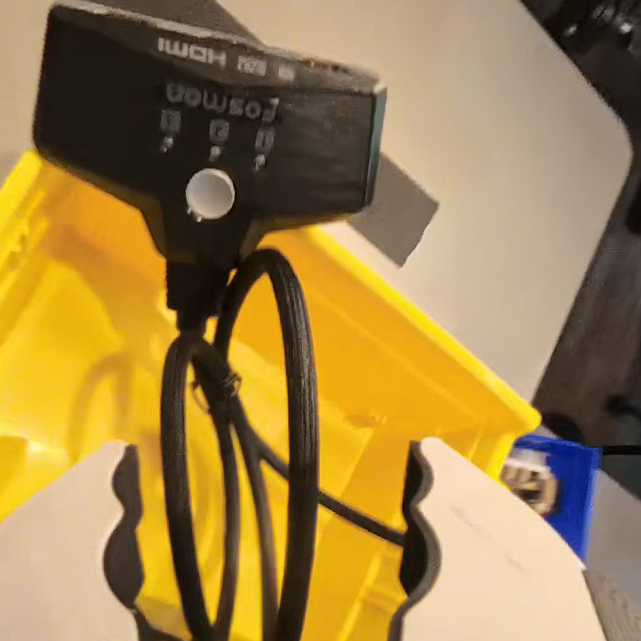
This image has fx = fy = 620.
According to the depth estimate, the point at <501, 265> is 41.7 cm from the camera.
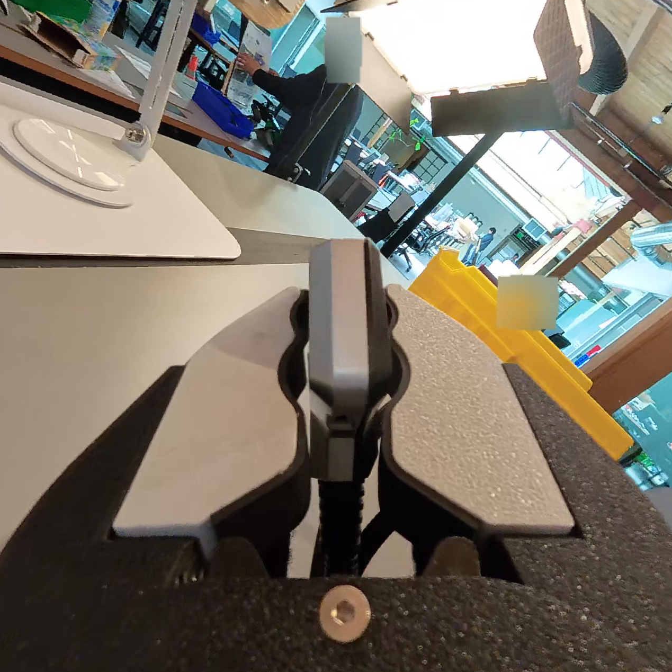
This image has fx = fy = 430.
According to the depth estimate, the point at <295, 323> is 10.9 cm from the camera.
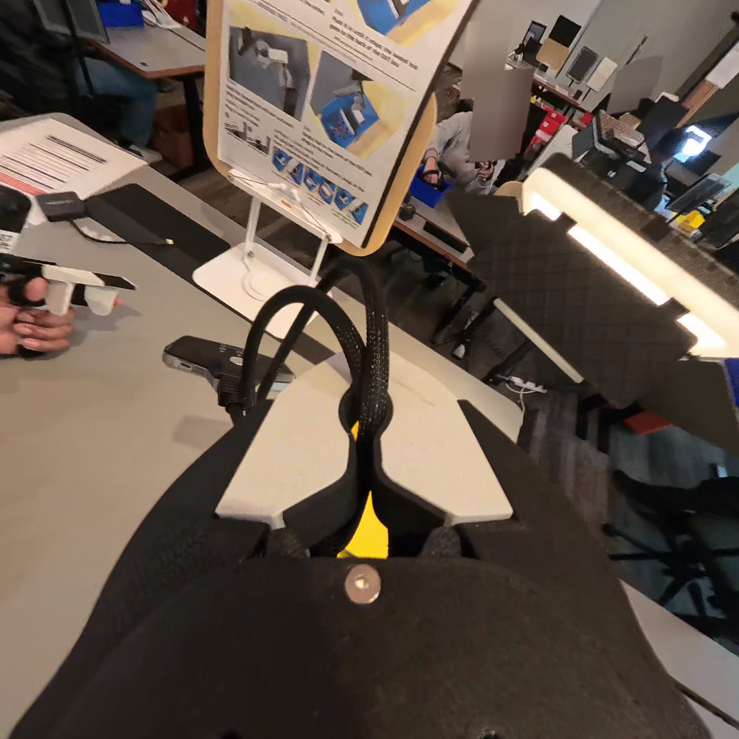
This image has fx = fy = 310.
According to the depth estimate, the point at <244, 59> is 41.3 cm from the camera.
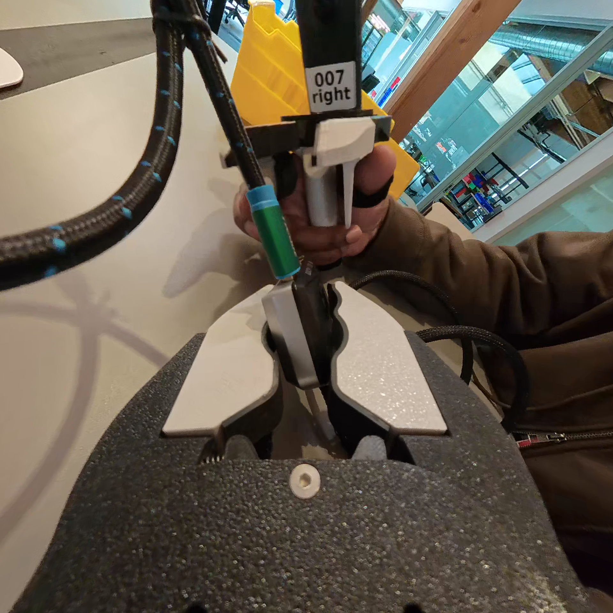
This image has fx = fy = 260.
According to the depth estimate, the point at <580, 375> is 27.7 cm from the camera.
